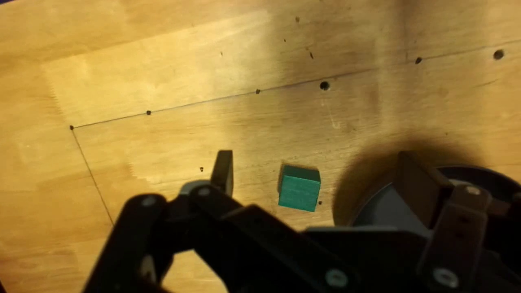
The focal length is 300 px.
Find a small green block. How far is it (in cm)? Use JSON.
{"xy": [301, 179], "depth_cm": 36.2}
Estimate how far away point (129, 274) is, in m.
0.075
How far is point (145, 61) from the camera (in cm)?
36.4
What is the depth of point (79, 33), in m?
0.366
